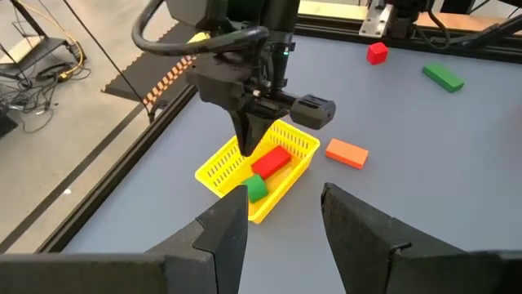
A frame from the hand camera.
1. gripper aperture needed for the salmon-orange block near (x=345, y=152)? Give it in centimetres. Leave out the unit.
3.4
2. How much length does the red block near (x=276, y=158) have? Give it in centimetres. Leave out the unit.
6.1
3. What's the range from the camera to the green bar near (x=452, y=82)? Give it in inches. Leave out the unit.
19.2
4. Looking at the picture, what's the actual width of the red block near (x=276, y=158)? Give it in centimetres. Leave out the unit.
3.3
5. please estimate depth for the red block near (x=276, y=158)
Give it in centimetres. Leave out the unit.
42.8
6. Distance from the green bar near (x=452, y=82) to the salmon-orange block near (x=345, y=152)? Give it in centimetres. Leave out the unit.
26.4
